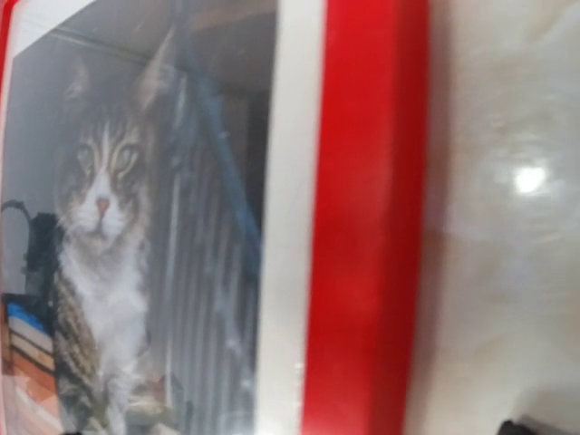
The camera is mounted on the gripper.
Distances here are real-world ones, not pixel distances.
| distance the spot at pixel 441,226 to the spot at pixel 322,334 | 4 cm |
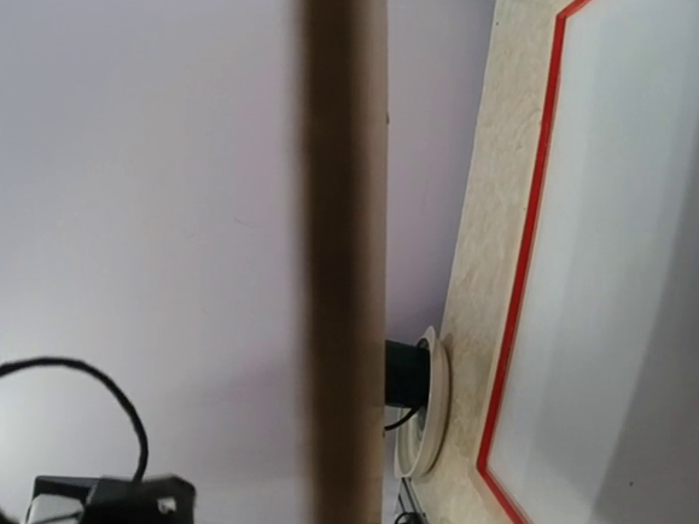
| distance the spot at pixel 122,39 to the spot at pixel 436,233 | 53 cm |
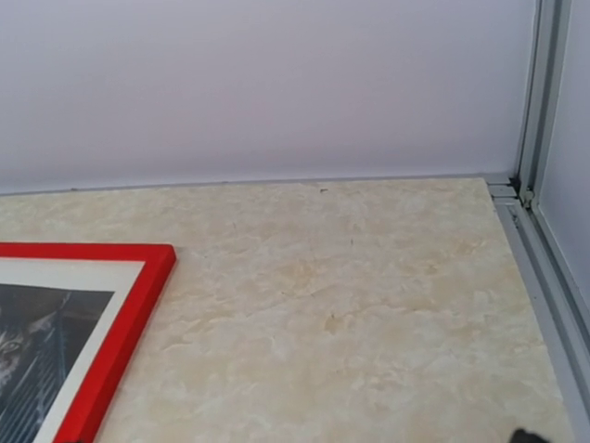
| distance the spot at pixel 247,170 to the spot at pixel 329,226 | 17 cm |
